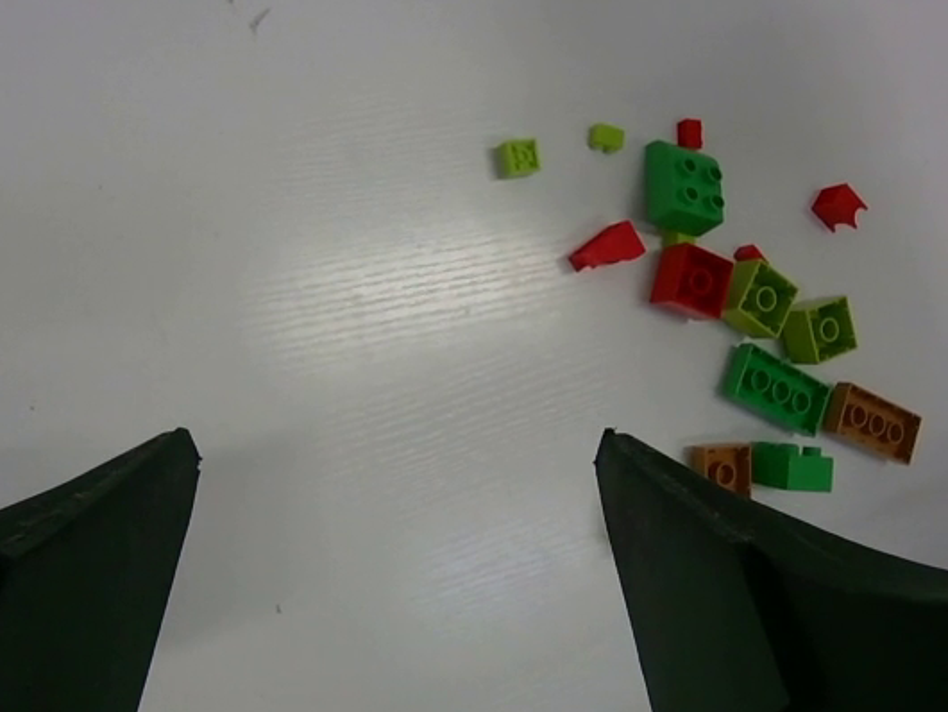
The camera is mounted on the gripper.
**answer left or right: which way must the red lego located at [694, 276] move to be horizontally centred in the image?**
left

**Against the green brick located at [818, 326], is the green lego located at [682, 178] down or up in the picture?**
up

**Toward the green lego located at [682, 178], how far does the red lego located at [694, 276] need to go in each camera direction: left/right, up/down, forward/back?**
left: 1.3 centimetres, up: 4.7 centimetres, back: 1.7 centimetres

